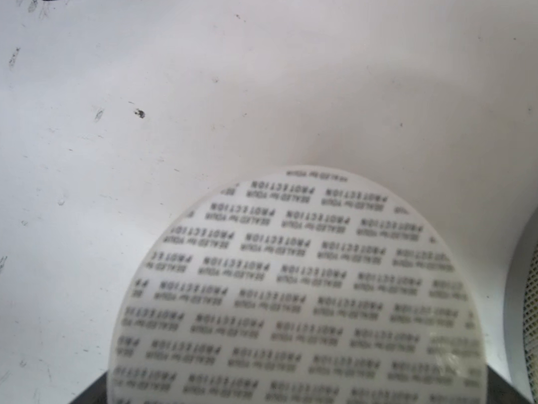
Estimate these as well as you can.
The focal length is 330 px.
Compute the distance from the fingertips to the lidded jar located at (298, 334). I need it in inches.
1.3
